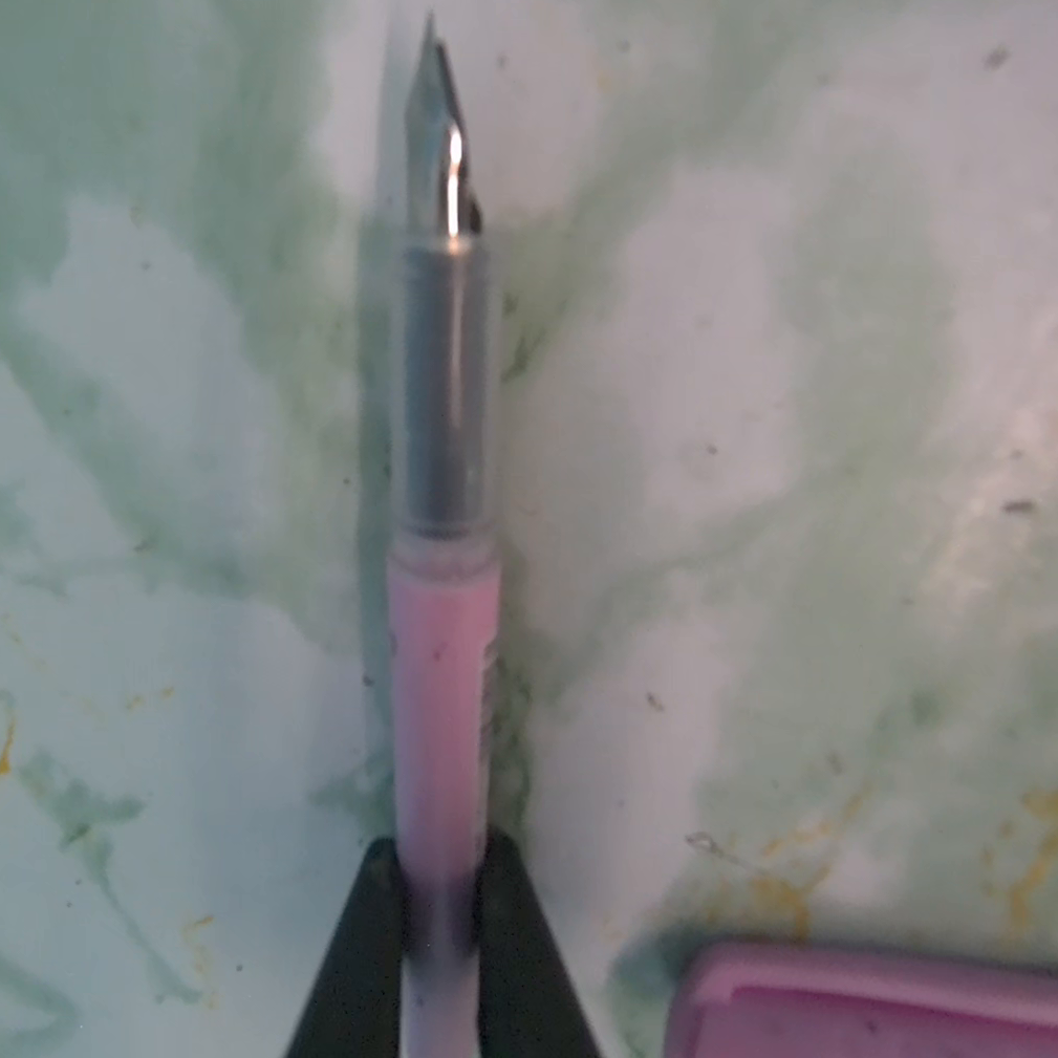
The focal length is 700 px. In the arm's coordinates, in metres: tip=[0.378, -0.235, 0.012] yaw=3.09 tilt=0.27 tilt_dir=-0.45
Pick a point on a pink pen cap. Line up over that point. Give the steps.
Pink pen cap: pixel (945, 1040)
Where the gripper would land: (431, 875)
Gap right in the picture ≈ 0.060 m
Gap up in the picture ≈ -0.003 m
Picture right, in the arm's axes = (cos(yaw), sin(yaw)) = (cos(3.09), sin(3.09)) = (-0.999, 0.052)
Picture up, in the arm's axes = (-sin(yaw), cos(yaw)) = (-0.052, -0.999)
Move = gap right × picture right + gap up × picture up = 0.060 × (-0.999, 0.052) + (-0.003) × (-0.052, -0.999) = (-0.060, 0.006) m
Target = tip + move = (0.378, -0.235) + (-0.060, 0.006) = (0.318, -0.229) m
Distance to move = √((-0.060)² + 0.006²) = 0.060 m
Already lined up (within 0.02 m)? 0.060 ≥ 0.02, so no
